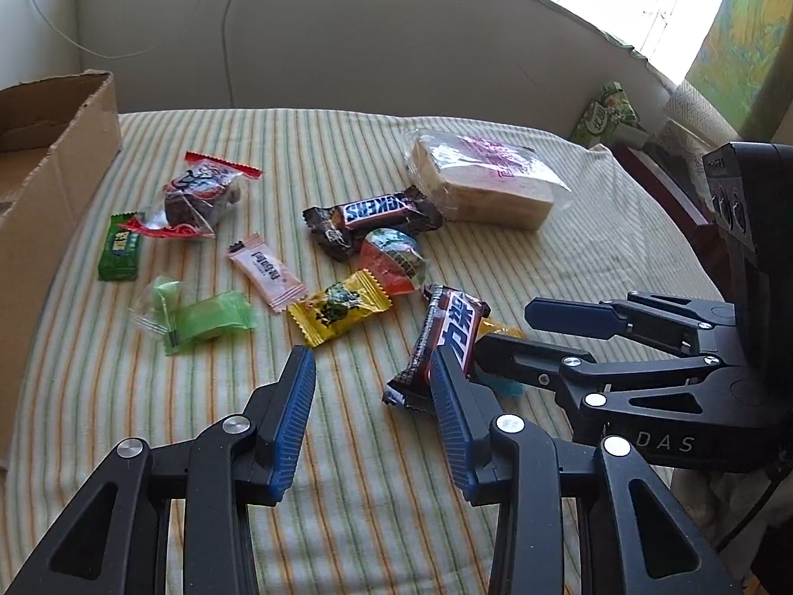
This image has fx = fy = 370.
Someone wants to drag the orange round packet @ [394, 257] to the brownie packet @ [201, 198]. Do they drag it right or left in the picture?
Left

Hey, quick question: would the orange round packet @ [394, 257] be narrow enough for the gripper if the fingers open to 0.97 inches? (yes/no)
No

